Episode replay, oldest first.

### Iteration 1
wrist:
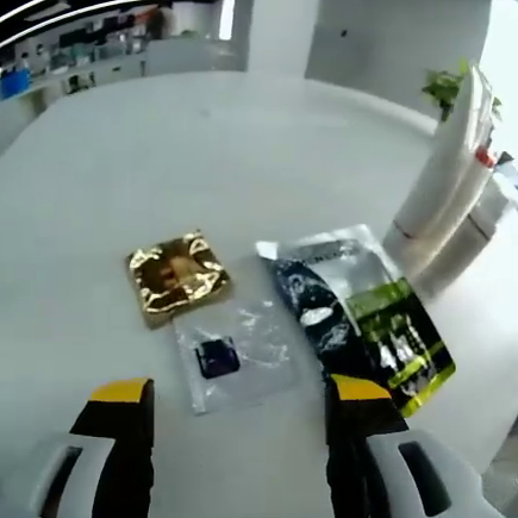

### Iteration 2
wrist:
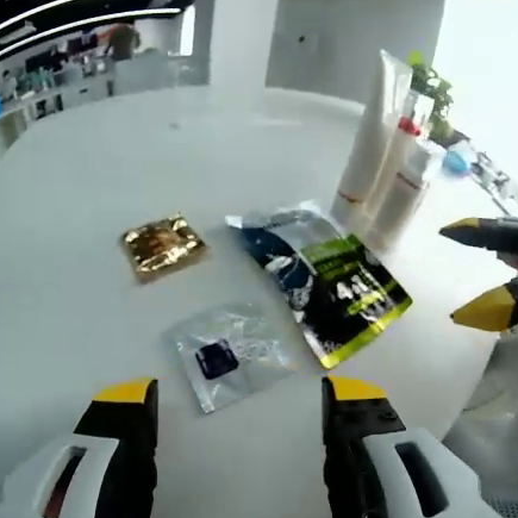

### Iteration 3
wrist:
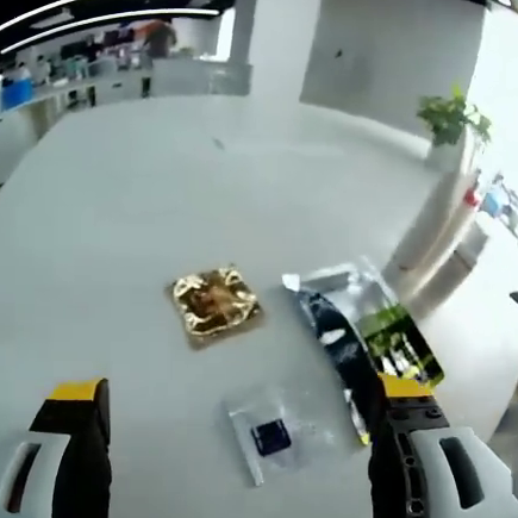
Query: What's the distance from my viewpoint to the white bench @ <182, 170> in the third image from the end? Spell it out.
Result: two hundred fifty-five millimetres
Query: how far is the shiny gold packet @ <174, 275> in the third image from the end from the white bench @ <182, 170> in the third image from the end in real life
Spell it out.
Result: one hundred forty millimetres
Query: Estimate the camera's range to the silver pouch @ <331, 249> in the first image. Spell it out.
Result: one hundred ninety-four millimetres
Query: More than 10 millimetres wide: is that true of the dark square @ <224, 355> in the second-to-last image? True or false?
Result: true
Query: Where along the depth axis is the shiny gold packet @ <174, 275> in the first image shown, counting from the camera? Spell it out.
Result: one hundred seventy-two millimetres
